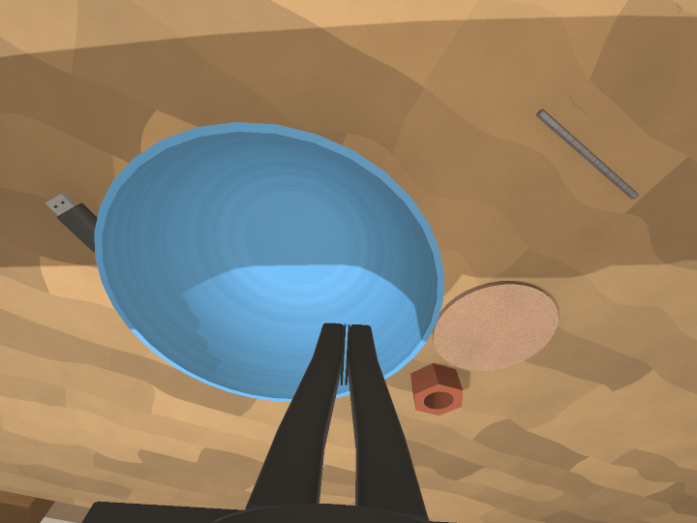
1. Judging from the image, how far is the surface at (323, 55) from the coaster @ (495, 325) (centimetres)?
~20.6 centimetres
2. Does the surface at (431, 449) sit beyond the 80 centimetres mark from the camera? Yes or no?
no
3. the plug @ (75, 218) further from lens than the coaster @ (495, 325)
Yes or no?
no
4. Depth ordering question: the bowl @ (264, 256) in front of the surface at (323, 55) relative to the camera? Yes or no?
no
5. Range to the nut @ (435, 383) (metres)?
~0.242 metres
